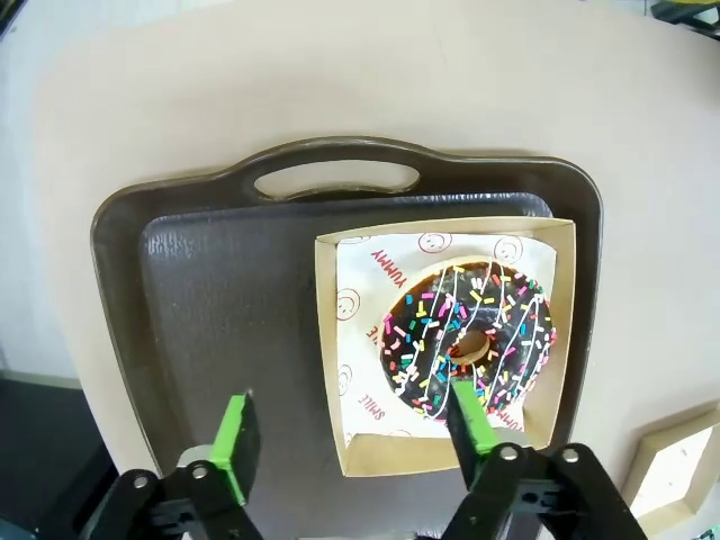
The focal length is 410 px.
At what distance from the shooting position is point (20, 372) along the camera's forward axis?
1.21 metres

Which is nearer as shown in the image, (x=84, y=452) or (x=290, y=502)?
(x=290, y=502)

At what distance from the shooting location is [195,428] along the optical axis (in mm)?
263

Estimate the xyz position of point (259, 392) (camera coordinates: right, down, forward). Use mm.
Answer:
(-65, 76, 253)

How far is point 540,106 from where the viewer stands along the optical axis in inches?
8.08

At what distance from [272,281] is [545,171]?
16.4 centimetres

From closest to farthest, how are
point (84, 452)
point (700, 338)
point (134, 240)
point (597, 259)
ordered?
point (597, 259), point (134, 240), point (700, 338), point (84, 452)

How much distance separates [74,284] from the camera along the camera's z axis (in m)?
0.24

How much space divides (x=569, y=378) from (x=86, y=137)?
34.3cm

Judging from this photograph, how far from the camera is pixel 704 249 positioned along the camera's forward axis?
0.23 m

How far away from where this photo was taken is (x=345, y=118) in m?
0.21

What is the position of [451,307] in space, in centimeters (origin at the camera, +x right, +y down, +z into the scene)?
(4.4, 1.5, 19.0)

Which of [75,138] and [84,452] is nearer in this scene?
[75,138]

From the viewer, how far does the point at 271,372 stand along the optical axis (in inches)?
9.80

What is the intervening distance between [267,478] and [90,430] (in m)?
1.03

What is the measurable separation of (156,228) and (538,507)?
0.23 m

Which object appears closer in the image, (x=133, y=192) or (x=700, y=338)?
(x=133, y=192)

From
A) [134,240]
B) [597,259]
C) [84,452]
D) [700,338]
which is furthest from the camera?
[84,452]

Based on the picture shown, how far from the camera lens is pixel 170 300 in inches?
9.28

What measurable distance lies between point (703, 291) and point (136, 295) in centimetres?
40.7

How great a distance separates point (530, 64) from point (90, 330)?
33.8 cm

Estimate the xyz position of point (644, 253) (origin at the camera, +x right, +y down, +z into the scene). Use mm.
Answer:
(192, -15, 228)

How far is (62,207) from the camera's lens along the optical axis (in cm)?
22.3
